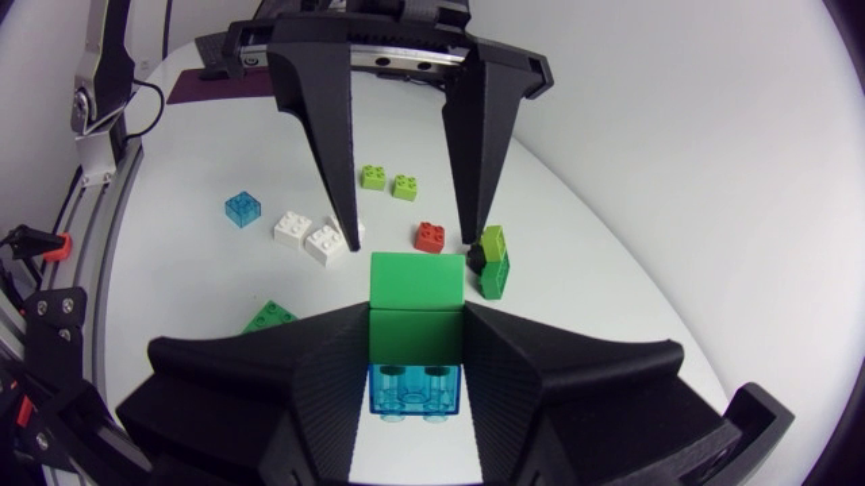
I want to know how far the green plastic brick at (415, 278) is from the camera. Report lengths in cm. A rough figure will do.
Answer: 10 centimetres
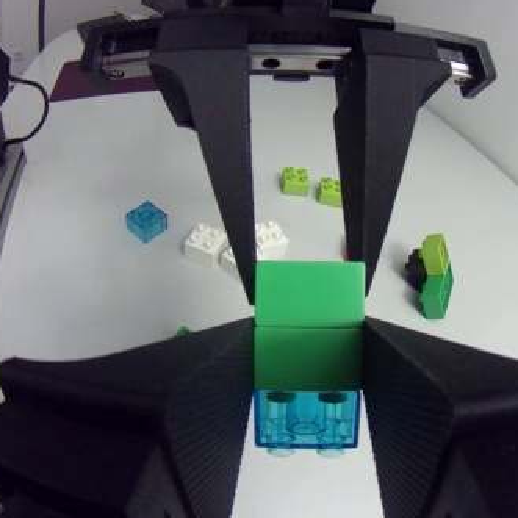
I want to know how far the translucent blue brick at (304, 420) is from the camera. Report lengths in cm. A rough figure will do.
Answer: 9 centimetres
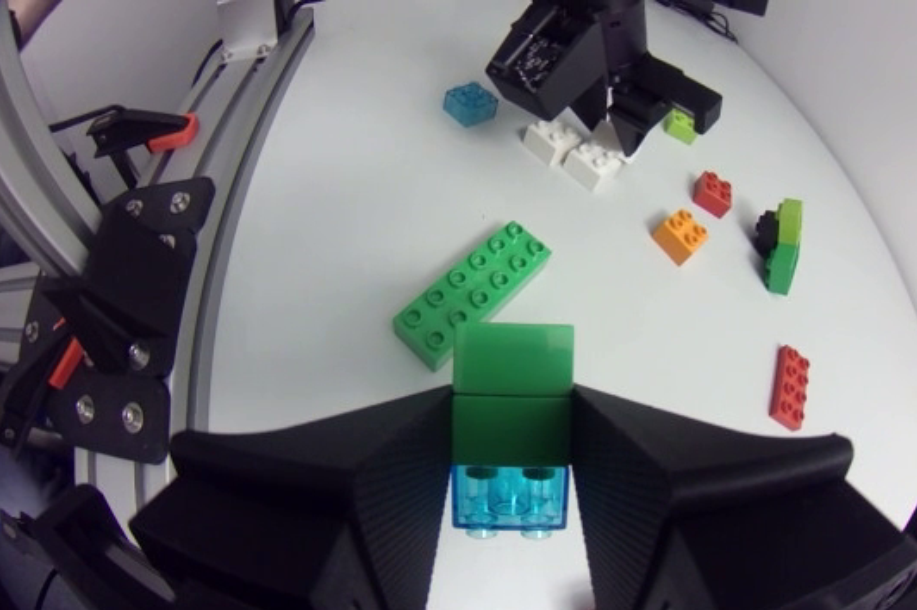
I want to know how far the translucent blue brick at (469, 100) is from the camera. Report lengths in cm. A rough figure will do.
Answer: 28 centimetres
